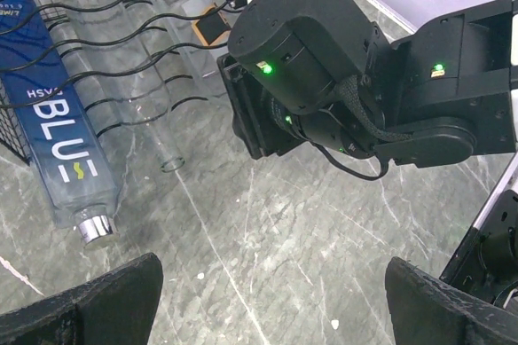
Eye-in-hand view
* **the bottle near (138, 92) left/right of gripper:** Left
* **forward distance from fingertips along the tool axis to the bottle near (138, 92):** 33.1 cm
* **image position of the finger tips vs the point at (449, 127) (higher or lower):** Lower
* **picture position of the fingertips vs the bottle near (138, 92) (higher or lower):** Lower
